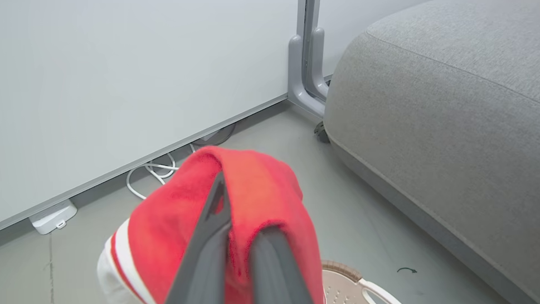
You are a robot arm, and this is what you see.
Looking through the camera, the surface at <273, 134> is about 0.820 m away.
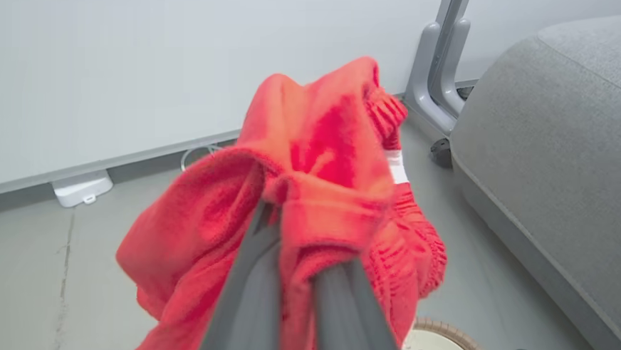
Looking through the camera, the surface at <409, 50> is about 0.720 m away.
